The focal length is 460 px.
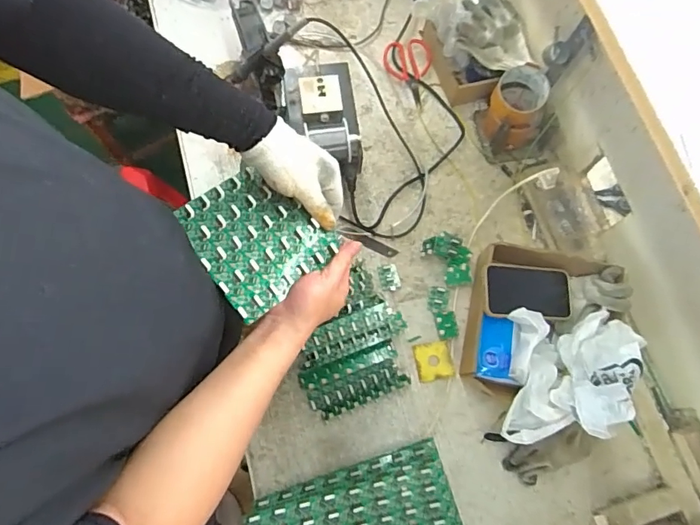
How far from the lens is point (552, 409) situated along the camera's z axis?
1.964ft

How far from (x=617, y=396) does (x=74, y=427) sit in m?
0.522

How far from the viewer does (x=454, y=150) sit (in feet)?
2.602

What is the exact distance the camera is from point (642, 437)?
26.21 inches

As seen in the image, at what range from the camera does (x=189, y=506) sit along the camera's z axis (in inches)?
15.05

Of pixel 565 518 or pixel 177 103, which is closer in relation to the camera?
pixel 177 103

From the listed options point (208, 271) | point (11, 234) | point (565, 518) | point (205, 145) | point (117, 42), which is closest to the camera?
point (11, 234)

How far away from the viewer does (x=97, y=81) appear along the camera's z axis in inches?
15.90

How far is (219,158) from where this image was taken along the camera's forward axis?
0.773m

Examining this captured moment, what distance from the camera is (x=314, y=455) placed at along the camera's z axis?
25.97 inches

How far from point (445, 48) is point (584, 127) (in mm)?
257

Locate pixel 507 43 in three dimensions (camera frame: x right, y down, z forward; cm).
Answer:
(26.6, -37.0, 78.0)

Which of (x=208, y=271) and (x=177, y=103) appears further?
(x=208, y=271)

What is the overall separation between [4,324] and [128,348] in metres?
0.106

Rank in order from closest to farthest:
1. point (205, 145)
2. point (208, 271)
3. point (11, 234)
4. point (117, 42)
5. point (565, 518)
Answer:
point (11, 234)
point (117, 42)
point (208, 271)
point (565, 518)
point (205, 145)

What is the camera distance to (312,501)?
21.64 inches

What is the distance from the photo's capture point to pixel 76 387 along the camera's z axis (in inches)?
10.56

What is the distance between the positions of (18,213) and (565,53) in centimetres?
70.3

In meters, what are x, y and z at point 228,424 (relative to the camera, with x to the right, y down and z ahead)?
(-0.111, 0.148, 0.419)

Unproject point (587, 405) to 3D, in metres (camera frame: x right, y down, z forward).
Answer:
(0.271, 0.164, 0.526)

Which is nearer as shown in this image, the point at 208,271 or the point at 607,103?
the point at 208,271

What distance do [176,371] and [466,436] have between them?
0.450 metres

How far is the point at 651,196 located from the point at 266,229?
507 millimetres
